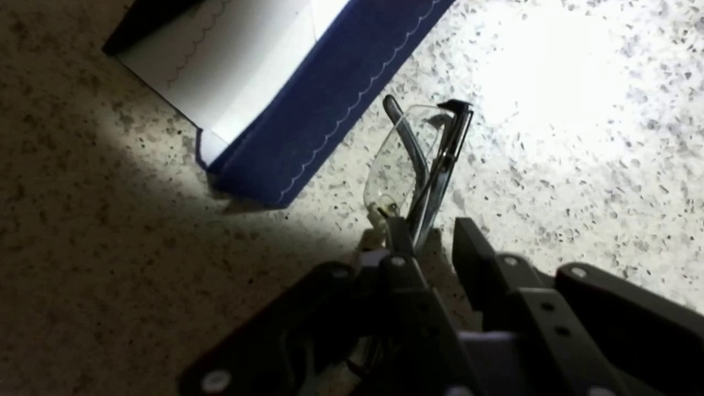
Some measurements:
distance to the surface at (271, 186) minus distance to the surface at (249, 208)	-3.0 cm
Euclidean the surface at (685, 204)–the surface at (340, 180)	16.0 cm
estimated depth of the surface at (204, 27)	20.2 cm
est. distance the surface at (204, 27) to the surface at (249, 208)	9.4 cm
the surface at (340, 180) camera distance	20.3 cm
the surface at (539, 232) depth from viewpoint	19.3 cm
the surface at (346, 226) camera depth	20.4 cm
